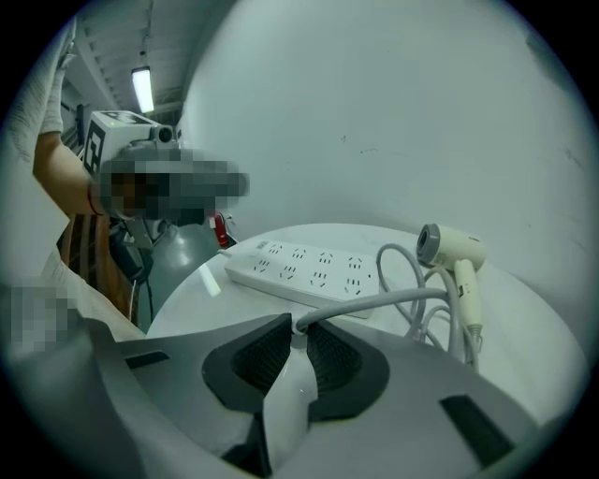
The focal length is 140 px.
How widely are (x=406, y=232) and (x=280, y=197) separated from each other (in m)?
0.524

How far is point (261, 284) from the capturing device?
0.184 m

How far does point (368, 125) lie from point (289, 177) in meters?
0.343

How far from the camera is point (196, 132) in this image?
117.0 centimetres

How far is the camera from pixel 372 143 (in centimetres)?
29.1

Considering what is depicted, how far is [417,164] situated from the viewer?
0.239 m

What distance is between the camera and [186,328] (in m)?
0.144

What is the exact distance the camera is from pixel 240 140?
0.668m

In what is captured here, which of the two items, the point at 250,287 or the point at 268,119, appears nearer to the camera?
the point at 250,287

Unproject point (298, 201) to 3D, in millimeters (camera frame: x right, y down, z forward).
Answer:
(-7, -160, 570)

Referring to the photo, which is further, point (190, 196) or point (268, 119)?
point (268, 119)

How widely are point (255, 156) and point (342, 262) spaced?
68.9cm

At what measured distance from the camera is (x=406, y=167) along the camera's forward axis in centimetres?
26.1

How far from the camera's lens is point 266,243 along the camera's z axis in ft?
0.808

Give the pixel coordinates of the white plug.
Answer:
[284, 398]

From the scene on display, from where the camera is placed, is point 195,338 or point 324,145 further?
point 324,145

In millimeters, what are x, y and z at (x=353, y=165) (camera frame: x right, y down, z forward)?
(149, -210, 353)

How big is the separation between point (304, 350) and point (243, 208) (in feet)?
3.322
